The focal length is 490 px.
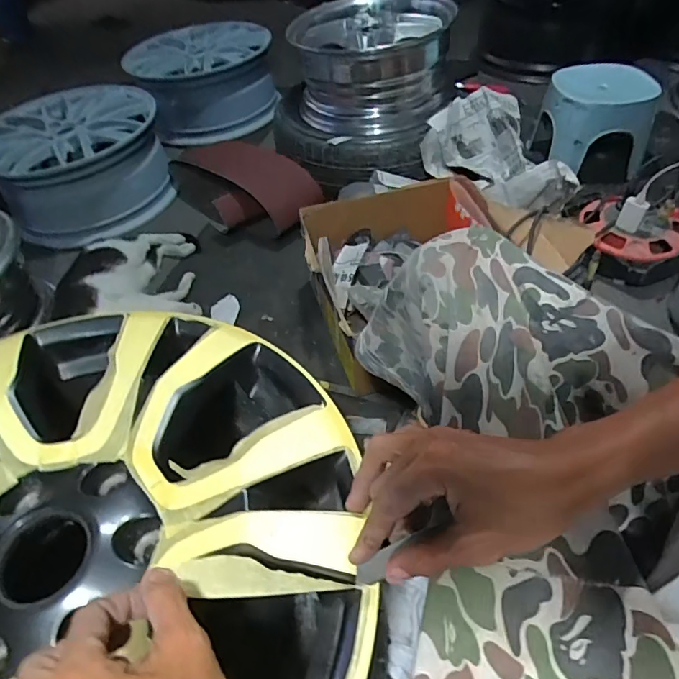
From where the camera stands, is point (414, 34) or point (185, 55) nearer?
point (414, 34)

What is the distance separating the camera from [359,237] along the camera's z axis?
1.062 meters

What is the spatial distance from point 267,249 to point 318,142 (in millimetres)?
305

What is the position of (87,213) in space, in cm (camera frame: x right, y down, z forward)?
(-67.3, -33.5, 132.0)

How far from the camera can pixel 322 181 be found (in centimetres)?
125.9

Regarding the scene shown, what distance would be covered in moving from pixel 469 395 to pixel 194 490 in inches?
8.96

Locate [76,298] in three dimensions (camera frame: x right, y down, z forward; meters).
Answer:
(-0.524, -0.082, 0.986)

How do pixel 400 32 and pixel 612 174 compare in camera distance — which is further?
pixel 612 174

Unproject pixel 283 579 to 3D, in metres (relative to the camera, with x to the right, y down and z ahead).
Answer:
(-0.037, 0.158, 0.327)

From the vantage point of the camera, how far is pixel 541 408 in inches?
14.45

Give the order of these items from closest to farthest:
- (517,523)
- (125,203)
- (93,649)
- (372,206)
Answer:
(93,649), (517,523), (372,206), (125,203)

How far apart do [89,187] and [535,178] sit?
1090 millimetres

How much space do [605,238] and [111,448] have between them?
0.972 m

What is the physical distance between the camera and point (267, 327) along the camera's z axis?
1.038 metres

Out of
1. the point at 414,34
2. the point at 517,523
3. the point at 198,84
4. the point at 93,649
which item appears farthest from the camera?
the point at 198,84

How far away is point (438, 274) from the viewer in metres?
0.427

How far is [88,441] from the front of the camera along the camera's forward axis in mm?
427

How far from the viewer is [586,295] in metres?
0.412

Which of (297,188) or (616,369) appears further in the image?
(297,188)

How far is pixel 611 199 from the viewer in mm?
1071

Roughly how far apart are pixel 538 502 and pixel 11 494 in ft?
1.372

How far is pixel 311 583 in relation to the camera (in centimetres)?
32.8

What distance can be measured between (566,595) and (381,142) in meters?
1.099
